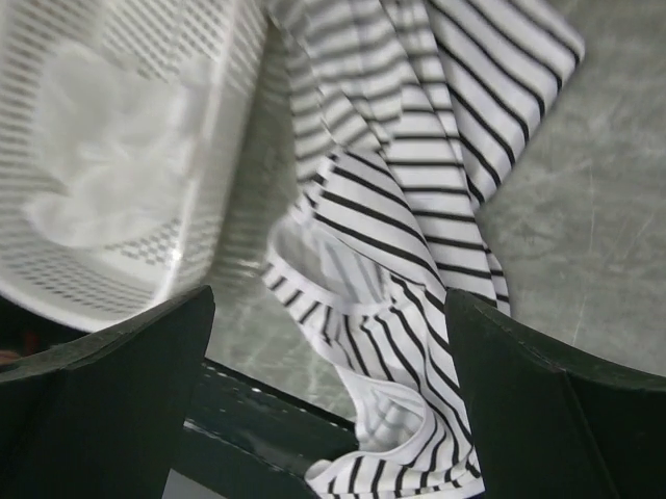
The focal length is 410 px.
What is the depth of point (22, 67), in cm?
37.4
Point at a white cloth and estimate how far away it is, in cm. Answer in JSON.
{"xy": [117, 130], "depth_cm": 36.7}
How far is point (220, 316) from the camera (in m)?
0.397
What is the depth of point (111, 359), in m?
0.086
